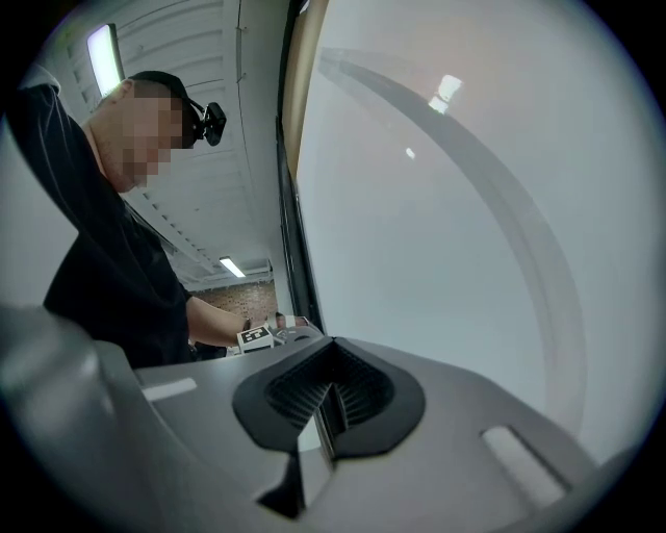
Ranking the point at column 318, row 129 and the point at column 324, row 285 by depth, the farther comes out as the point at column 324, row 285.
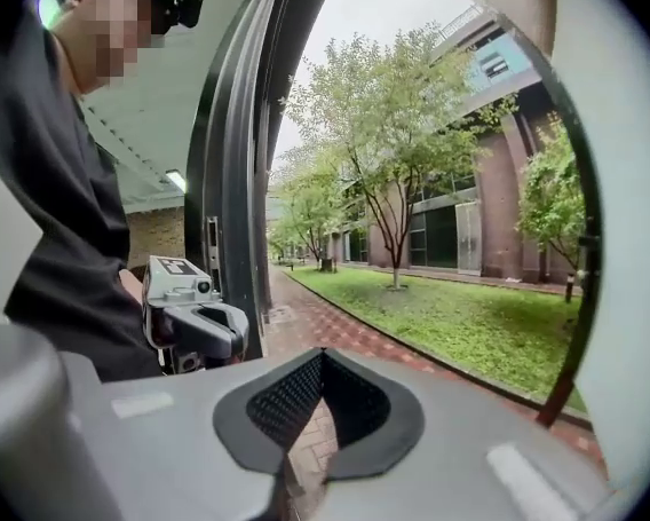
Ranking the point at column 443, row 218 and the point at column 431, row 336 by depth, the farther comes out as the point at column 443, row 218.
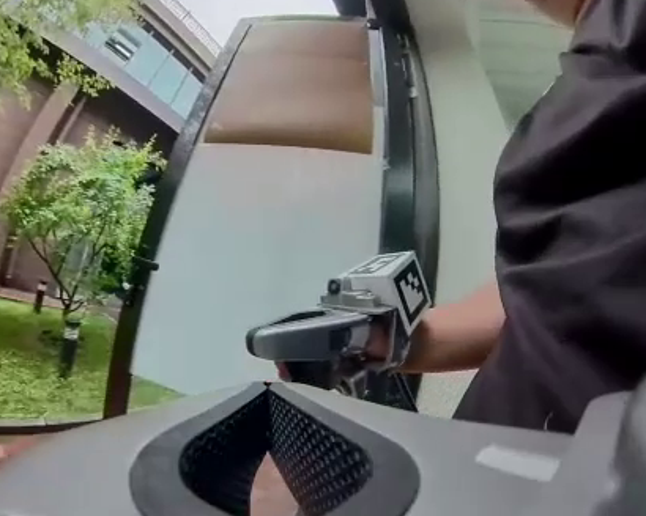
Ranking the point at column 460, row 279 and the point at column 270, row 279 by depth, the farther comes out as the point at column 460, row 279.
